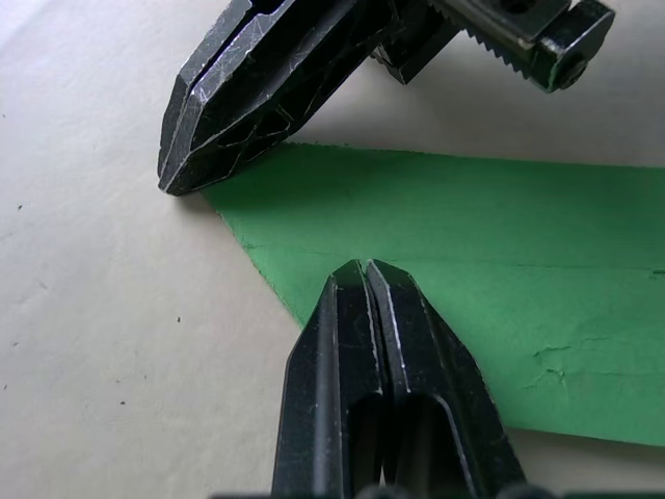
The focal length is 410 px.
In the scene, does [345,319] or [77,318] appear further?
[77,318]

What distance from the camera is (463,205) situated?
0.111 m

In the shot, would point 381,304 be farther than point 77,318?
No

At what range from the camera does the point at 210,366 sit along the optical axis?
3.73 inches

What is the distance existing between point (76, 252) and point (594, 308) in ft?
0.429

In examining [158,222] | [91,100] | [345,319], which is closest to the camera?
[345,319]

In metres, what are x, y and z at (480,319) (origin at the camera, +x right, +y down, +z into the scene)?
(0.034, 0.017, 0.094)

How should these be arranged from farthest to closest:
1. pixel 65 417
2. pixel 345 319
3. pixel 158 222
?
pixel 158 222
pixel 65 417
pixel 345 319

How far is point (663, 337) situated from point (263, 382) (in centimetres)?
9.1

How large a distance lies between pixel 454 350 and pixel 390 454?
19 millimetres

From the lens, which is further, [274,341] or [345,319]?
[274,341]

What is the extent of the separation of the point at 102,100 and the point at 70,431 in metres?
0.101

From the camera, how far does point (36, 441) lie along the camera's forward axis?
88 mm

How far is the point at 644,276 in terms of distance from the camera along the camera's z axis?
9.7cm

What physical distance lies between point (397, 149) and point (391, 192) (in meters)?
0.017

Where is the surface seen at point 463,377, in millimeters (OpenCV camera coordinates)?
(20, 20, 63)

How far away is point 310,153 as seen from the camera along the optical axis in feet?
0.401

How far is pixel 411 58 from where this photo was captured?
4.70 inches

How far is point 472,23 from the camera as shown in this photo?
90 mm

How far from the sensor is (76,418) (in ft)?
0.296

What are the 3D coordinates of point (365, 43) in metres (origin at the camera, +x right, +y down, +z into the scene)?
(0.008, -0.051, 0.101)

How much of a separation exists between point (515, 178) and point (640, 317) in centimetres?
4.5

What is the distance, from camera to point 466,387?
6.2 cm
